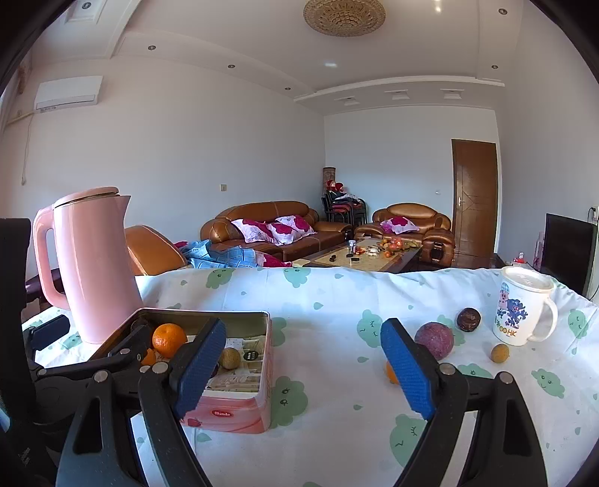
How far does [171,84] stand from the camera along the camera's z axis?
1.830 metres

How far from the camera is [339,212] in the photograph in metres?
4.003

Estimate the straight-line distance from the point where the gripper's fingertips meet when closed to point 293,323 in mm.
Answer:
205

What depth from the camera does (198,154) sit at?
2410 mm

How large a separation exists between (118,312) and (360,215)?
419.5cm

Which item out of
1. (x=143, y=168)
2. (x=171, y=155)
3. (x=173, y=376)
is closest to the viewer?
(x=173, y=376)

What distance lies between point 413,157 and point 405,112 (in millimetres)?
928

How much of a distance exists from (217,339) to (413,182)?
4.404m

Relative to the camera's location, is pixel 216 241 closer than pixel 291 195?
Yes

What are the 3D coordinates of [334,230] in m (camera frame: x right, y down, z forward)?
(0.483, -0.415, 3.469)

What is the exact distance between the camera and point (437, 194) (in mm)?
3516

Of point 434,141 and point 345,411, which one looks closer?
point 345,411

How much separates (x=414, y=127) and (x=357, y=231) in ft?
7.770

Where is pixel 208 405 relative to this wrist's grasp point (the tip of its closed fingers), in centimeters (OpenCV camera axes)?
(-7.4, 7.9, 1.3)

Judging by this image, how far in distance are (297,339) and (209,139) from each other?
9.692 feet

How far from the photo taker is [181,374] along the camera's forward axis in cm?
6.5

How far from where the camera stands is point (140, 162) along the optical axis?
183.2 cm

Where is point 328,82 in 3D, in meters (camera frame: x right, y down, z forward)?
(0.427, -2.906, 2.985)

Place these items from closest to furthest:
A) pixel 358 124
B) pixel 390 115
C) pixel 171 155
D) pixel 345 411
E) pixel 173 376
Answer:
pixel 173 376 → pixel 345 411 → pixel 171 155 → pixel 390 115 → pixel 358 124

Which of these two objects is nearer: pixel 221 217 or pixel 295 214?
pixel 221 217

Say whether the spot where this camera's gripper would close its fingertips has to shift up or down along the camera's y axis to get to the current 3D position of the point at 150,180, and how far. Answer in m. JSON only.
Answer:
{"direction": "up", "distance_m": 0.866}

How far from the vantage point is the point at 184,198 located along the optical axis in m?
2.361

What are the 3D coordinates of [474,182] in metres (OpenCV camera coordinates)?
(3.061, -1.335, 3.080)

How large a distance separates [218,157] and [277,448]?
3080mm

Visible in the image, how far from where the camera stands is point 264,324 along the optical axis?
29.1 cm

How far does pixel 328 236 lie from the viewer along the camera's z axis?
10.183 ft

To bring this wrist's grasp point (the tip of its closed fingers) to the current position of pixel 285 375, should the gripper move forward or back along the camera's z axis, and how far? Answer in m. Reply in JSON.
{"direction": "forward", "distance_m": 0.102}
